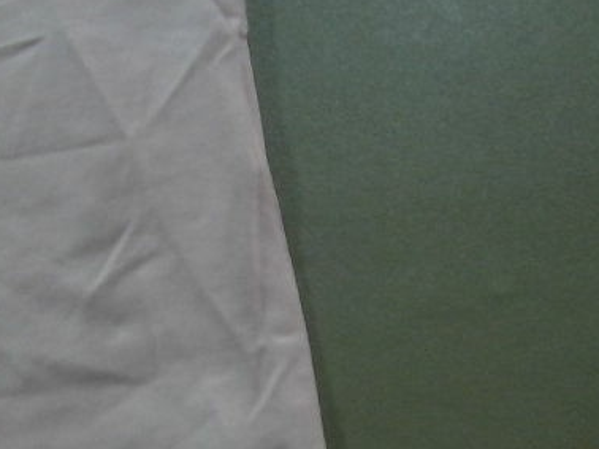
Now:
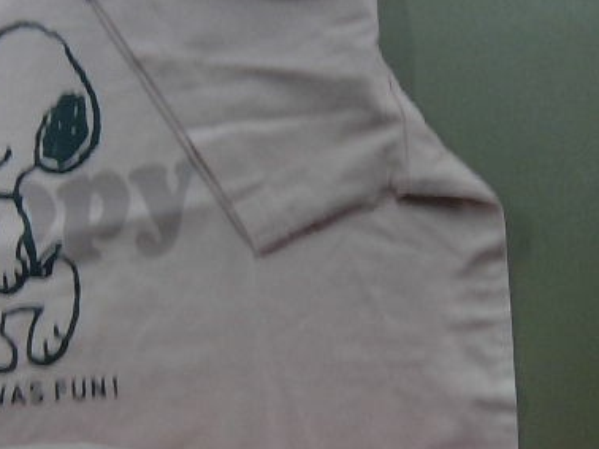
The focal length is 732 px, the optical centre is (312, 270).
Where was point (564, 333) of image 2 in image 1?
out of view
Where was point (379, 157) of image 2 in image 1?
out of view
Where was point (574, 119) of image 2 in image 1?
out of view
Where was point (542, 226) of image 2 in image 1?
out of view
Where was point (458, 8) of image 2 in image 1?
out of view
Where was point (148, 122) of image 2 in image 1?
out of view
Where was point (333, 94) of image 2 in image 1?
out of view
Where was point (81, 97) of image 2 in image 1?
out of view
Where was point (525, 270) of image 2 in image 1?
out of view
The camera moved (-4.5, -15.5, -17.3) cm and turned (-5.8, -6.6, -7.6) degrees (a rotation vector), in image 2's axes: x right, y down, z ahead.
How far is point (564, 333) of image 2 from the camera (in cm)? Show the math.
In image 1: out of view, so can't triangulate
Depth ≈ 32.8 cm
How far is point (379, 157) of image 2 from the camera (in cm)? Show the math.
In image 1: out of view, so can't triangulate
Depth ≈ 34.1 cm
